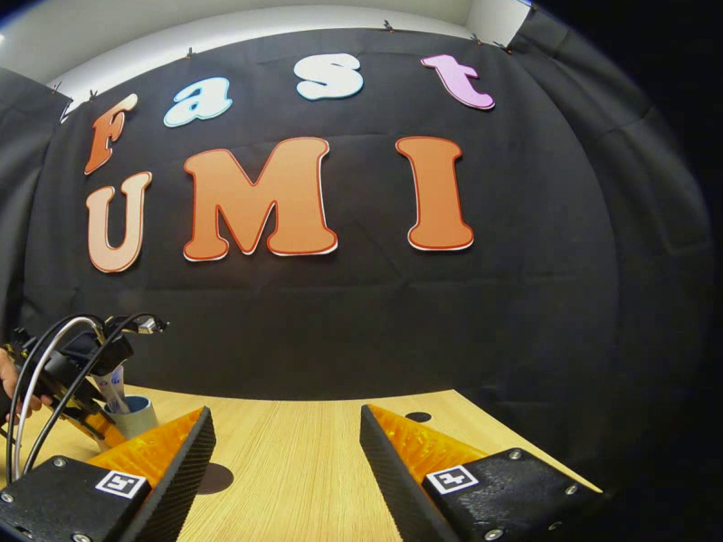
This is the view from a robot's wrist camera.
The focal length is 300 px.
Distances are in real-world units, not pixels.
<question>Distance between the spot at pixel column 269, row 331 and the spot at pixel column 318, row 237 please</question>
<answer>24.6 centimeters</answer>
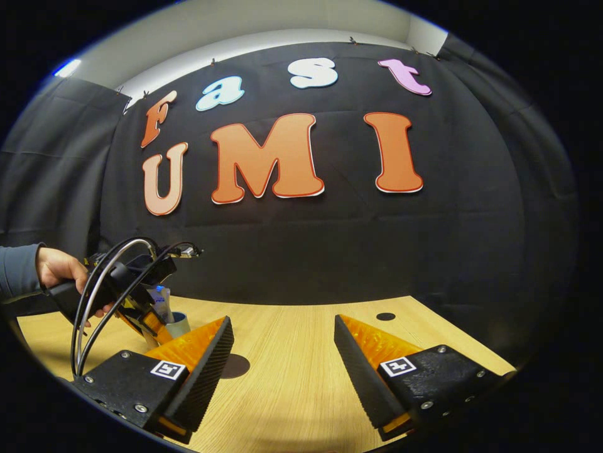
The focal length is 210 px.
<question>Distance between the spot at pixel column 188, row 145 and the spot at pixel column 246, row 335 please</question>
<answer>75.4 centimeters</answer>
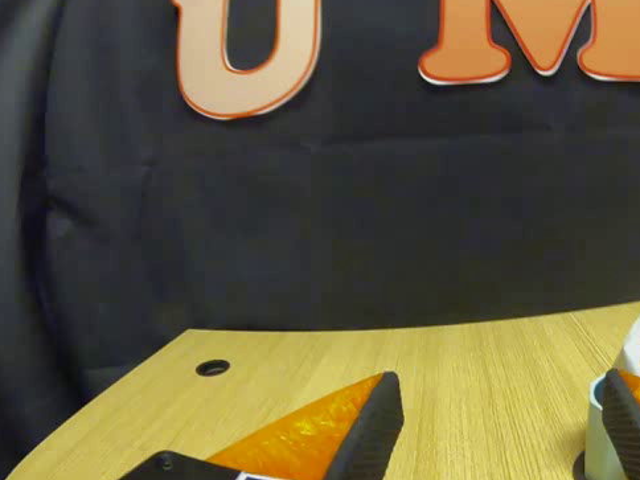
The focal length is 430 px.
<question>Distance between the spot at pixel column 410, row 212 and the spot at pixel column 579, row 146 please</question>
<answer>20.7 centimeters</answer>
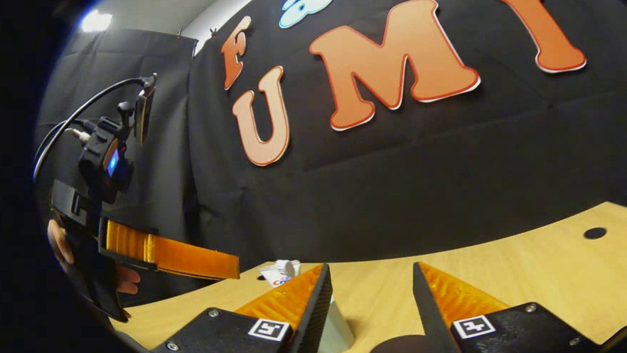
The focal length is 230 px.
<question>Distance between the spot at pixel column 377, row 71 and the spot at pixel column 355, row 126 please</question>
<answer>15.5 centimeters</answer>
